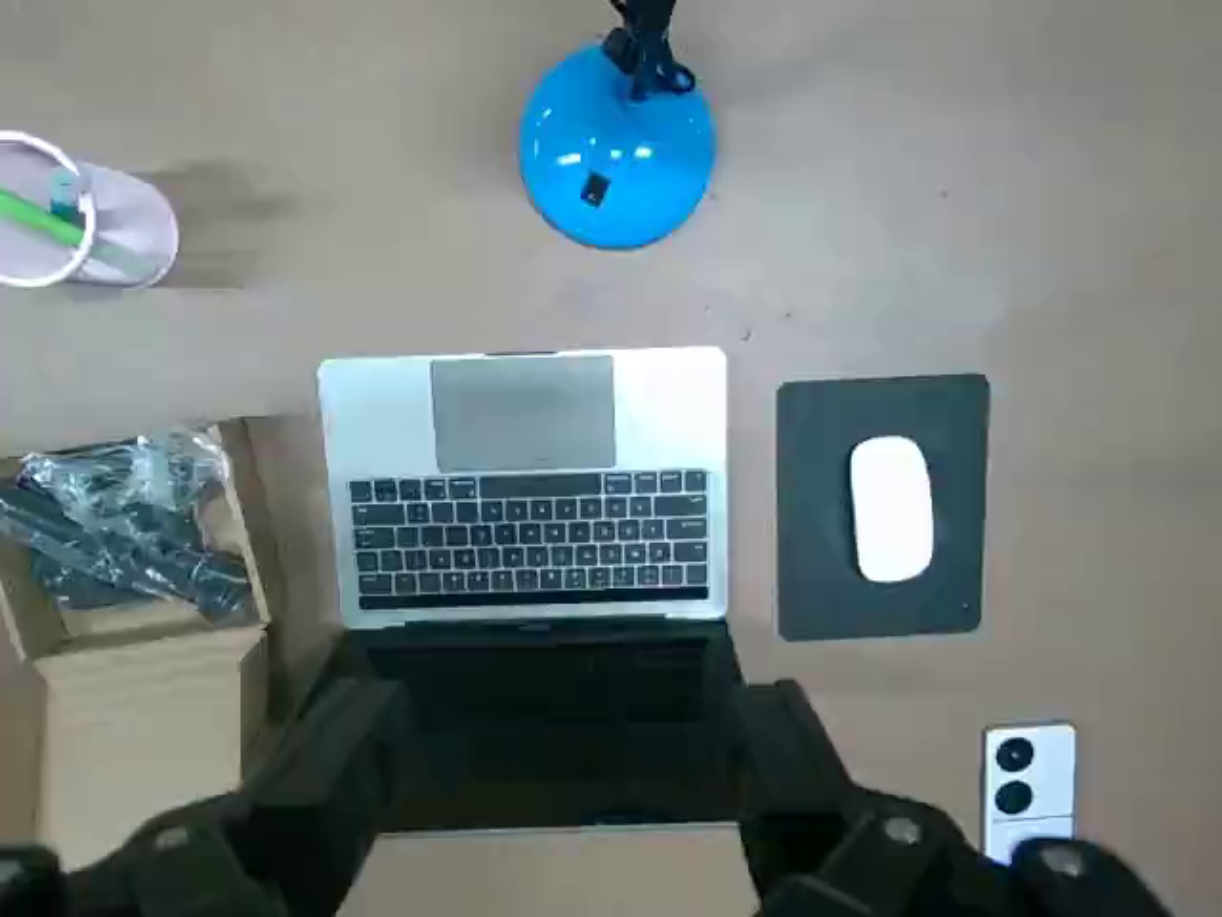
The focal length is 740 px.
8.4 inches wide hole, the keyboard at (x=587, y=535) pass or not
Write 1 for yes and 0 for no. 1
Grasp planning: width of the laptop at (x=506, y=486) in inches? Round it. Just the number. 8
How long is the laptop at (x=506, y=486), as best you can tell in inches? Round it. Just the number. 12
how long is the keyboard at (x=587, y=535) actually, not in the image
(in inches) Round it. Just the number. 11
